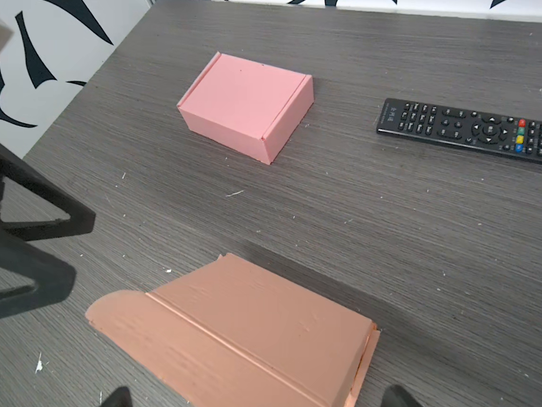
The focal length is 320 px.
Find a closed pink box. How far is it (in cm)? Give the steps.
Position in the image: (247, 105)
Edges: (226, 146), (263, 64)
Apparent span = √((263 - 226)² + (146 - 64)²) = 90 px
True span ≈ 11.2 cm
Depth = focal length · true span / apparent span = 320 · 11.2 / 90 = 39.8 cm
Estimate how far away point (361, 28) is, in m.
0.46
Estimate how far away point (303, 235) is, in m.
0.34
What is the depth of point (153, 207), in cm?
42.3
